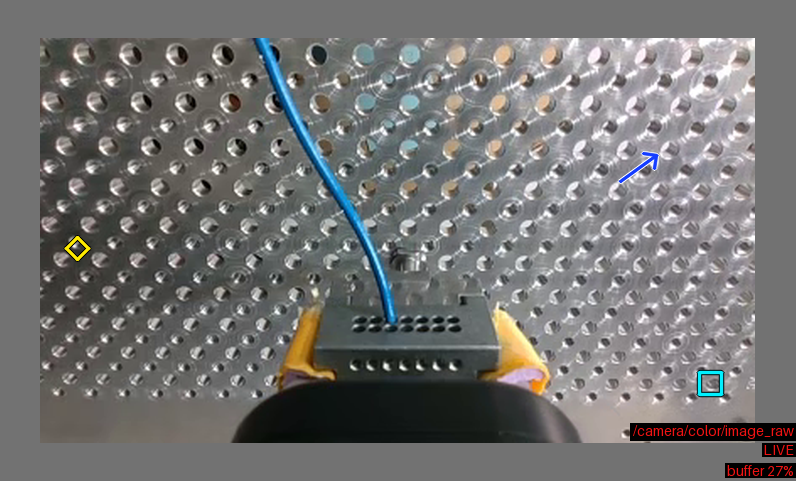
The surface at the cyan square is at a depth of 0.30 m.
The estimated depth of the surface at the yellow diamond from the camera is 0.26 m.
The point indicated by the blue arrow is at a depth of 0.24 m.
